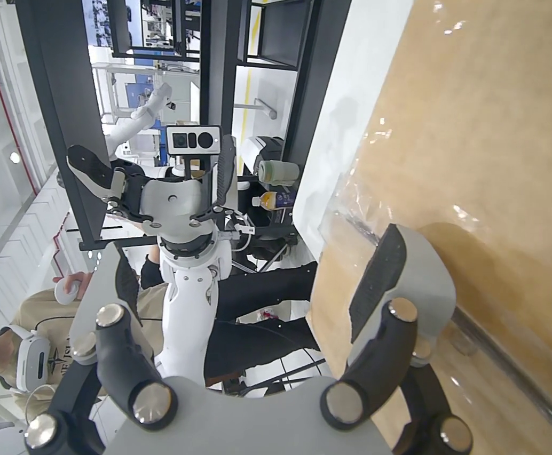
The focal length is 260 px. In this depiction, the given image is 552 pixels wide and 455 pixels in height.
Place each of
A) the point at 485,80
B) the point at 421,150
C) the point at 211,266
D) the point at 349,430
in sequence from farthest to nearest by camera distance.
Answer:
the point at 211,266 > the point at 421,150 > the point at 485,80 > the point at 349,430

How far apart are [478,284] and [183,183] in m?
0.23

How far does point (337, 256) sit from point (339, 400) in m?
0.11

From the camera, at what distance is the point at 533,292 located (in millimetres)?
75

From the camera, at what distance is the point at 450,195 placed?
94 millimetres

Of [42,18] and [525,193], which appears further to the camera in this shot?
[42,18]

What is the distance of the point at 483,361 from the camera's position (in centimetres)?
9.1

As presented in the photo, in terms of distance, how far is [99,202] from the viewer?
2.057 feet

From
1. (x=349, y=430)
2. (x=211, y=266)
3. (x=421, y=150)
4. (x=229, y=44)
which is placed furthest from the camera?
(x=229, y=44)

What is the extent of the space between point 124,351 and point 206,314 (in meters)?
0.34

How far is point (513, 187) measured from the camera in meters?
0.08

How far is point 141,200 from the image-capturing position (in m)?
0.24

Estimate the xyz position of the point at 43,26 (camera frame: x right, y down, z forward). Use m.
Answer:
(-0.402, -0.344, 0.373)

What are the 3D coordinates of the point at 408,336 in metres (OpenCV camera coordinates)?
(0.035, 0.029, 0.070)

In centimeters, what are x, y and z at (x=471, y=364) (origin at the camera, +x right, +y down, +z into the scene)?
(7.0, 5.0, 9.5)

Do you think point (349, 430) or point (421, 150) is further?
point (421, 150)

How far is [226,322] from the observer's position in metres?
0.83

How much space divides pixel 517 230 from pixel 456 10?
0.07m

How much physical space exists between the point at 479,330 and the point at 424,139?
0.233 ft

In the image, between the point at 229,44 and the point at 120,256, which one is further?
the point at 229,44

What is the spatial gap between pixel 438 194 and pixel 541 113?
1.52 inches

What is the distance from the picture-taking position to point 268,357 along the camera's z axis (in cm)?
85.2

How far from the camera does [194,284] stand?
35.7 centimetres
